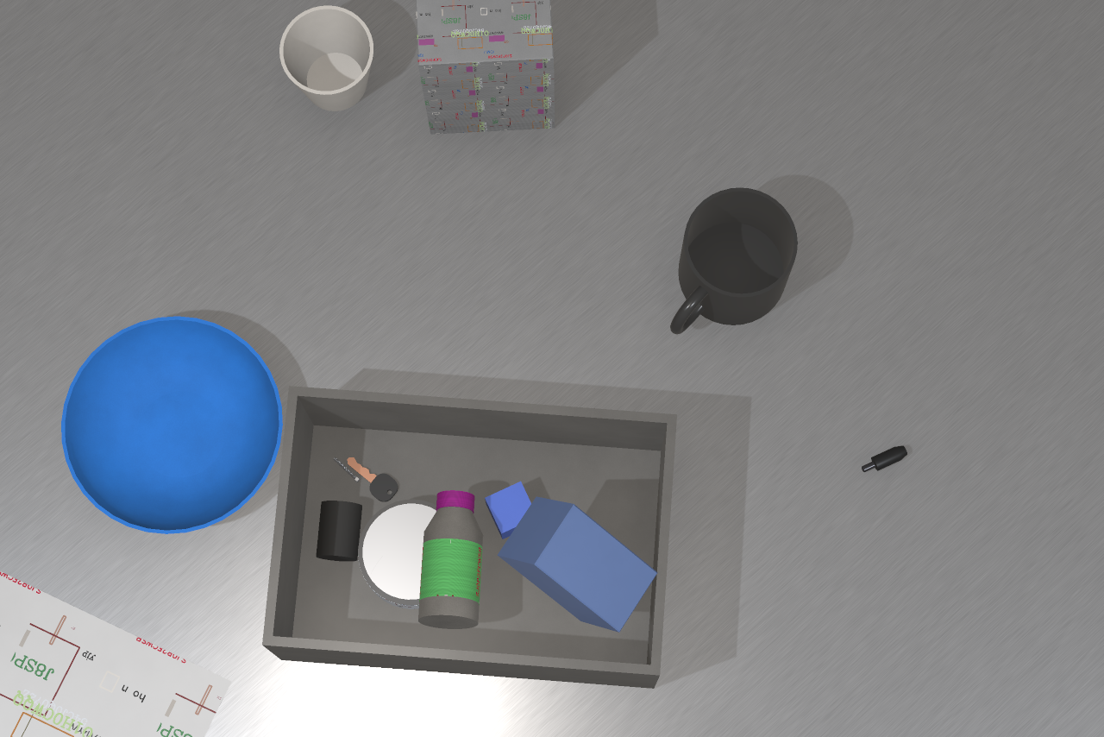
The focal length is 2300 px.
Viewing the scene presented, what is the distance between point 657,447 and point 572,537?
187 millimetres

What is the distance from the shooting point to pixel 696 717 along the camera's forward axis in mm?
1838

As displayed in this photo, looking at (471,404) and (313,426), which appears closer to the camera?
(471,404)

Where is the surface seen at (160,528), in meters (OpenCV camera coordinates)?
(-0.311, 0.127, 1.831)

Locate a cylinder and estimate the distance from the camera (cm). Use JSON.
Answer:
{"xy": [339, 531], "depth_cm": 183.6}

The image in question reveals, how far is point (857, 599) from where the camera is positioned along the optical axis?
1.858 metres

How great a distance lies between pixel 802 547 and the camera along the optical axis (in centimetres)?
186.7

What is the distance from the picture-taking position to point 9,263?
192.3 cm

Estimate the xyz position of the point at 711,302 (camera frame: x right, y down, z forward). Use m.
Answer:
(0.128, -0.053, 1.856)

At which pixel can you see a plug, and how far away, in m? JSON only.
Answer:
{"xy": [886, 458], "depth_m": 1.870}

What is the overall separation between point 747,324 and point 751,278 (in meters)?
0.038

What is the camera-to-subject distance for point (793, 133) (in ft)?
6.378

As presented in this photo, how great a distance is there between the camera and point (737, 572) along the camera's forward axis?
1.863m

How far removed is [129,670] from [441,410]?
33.5 centimetres

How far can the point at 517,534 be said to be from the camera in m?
1.745

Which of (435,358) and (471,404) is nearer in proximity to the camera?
(471,404)

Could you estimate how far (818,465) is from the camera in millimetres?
1882

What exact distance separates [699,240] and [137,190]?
1.553ft
